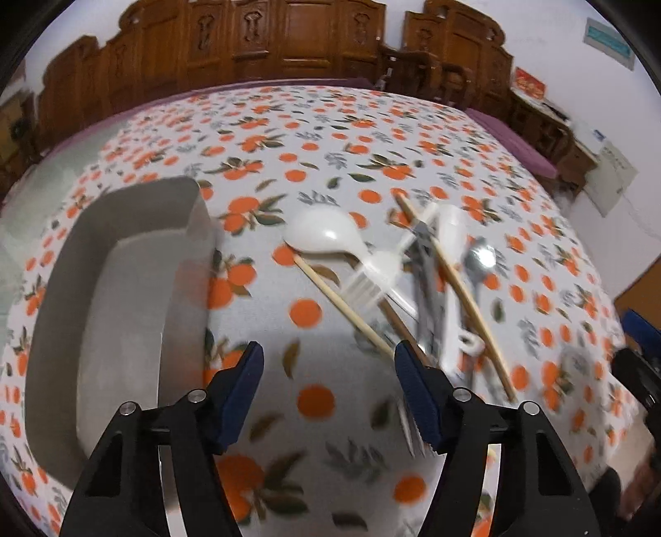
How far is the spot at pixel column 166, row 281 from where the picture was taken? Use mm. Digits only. 160
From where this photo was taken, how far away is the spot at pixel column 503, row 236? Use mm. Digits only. 231
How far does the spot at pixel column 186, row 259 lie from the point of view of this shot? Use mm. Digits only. 122
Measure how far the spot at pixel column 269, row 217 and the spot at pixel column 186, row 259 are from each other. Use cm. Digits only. 9.7
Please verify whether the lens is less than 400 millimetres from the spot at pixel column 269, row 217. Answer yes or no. Yes
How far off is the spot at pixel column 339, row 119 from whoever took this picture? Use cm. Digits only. 34.0
